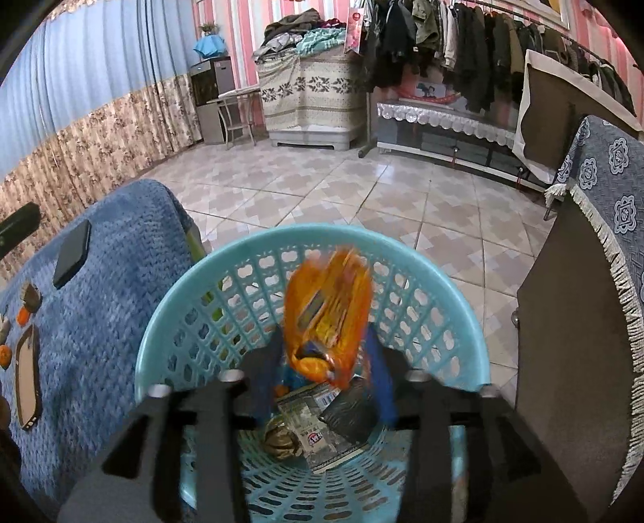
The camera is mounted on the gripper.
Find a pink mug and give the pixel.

Pink mug not visible

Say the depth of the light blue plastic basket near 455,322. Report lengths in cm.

16.3

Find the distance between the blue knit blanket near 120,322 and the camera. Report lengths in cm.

17.0

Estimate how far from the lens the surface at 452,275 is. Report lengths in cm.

83.0

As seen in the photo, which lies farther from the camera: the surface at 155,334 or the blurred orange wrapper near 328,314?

surface at 155,334

